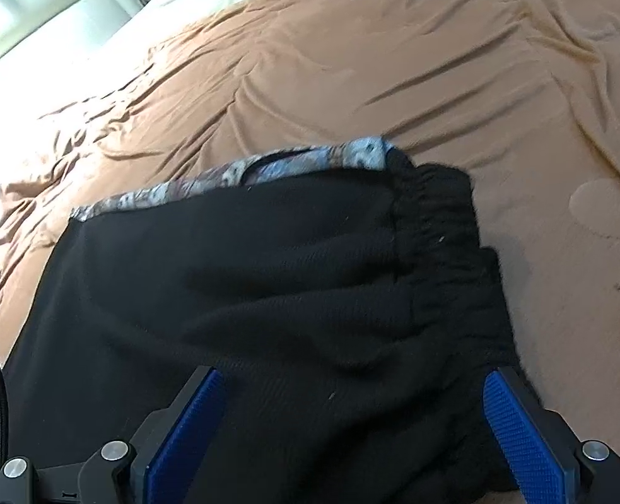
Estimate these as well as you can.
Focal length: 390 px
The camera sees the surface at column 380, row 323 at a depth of 0.159 metres.
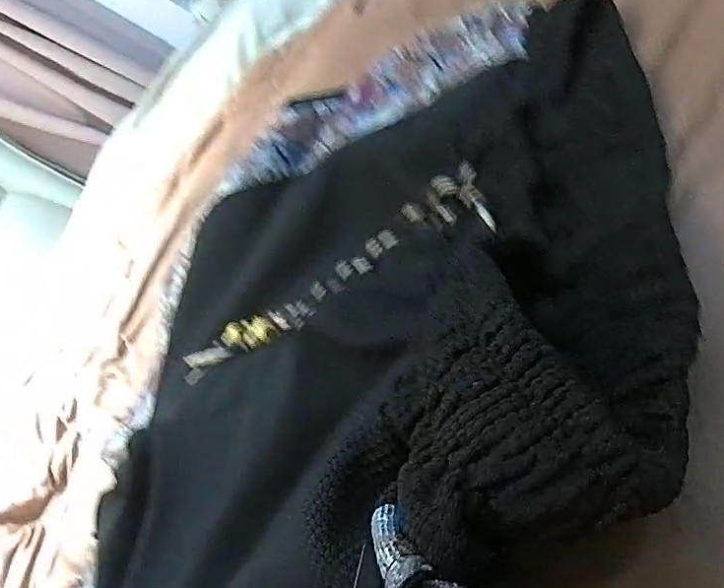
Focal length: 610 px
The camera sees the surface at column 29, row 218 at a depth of 1.686 metres.
